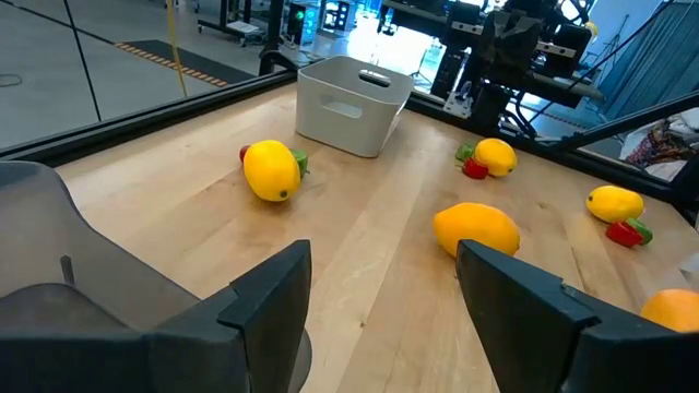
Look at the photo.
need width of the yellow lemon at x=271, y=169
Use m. 0.047 m
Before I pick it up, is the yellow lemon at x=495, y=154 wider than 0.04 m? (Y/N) Y
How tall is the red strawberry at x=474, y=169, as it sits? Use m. 0.018 m
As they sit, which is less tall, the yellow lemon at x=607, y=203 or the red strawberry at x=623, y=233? the red strawberry
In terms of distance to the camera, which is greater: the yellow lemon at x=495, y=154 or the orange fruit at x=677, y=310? the yellow lemon
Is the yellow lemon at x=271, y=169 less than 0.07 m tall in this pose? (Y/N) Y
